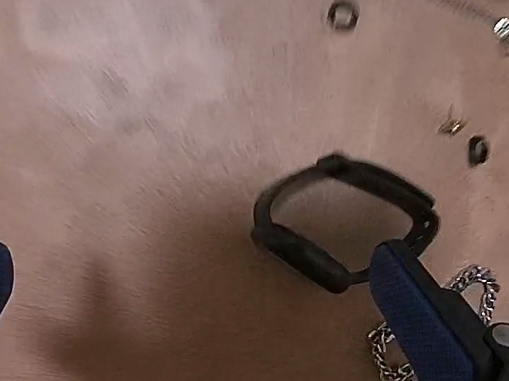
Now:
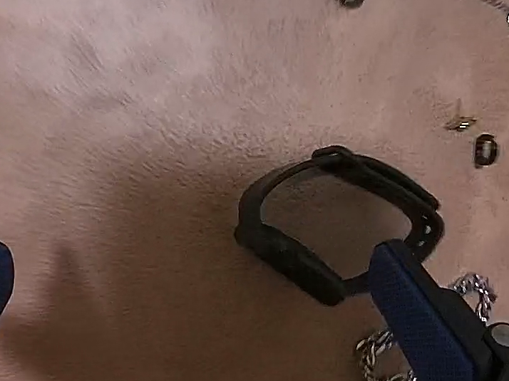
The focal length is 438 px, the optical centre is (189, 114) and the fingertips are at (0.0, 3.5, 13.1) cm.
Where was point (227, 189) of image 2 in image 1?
[243, 196]
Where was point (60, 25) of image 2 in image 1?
[91, 60]
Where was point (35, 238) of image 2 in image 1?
[72, 248]
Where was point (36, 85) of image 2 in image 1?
[72, 112]
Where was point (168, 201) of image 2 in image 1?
[191, 209]
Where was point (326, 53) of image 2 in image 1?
[325, 72]
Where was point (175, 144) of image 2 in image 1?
[196, 158]
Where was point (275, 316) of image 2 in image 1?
[290, 311]
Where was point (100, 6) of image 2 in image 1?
[124, 40]
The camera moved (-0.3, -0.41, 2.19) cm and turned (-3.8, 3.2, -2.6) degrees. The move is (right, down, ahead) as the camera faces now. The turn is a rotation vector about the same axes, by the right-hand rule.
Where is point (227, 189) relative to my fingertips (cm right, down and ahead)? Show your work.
Match in image 1: (243, 196)
Lens distortion: small
Corrected for the turn = (243, 196) rotated by (3.8, -3.2, 2.6) degrees = (215, 168)
Disparity in y = 168 − 189 = -21 px
Pixels from centre = 168 − 114 = 54 px
Depth = (focal length × move down − pixels from centre × move ahead) / disparity = (438 × (-0.41) − 54 × 2.19) / (-21) = (-179.58 − 118.26) / (-21) = -297.84 / (-21) = 14.2 cm
Right of the camera = (x − centre x) × depth / focal length = (227 − 189) × 14.2 / 438 = 1.2 cm
Down from the camera = (y − centre y) × depth / focal length = (189 − 114) × 14.2 / 438 = 2.4 cm
Offset = (right, down, depth) − fingertips = (1.2, 2.4, 14.2) − (0.0, 3.5, 13.1) = (1.2, -1.1, 1.1) cm
Would closing now pinch that exact spot? maybe
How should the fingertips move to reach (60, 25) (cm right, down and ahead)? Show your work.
Match in image 1: (91, 60)
Lens distortion: small
Corrected for the turn = (91, 60) rotated by (3.8, -3.2, 2.6) degrees = (67, 24)
Disparity in x = 67 − 60 = 7 px, too small to triangulate
Depth ≈ 14.7 cm
Right of the camera ≈ -4.5 cm
Down from the camera ≈ -3.1 cm
Offset = (right, down, depth) − fingertips = (-4.5, -3.1, 14.7) − (0.0, 3.5, 13.1) = (-4.5, -6.6, 1.6) cm
Would closing now pinch that exact spot? no
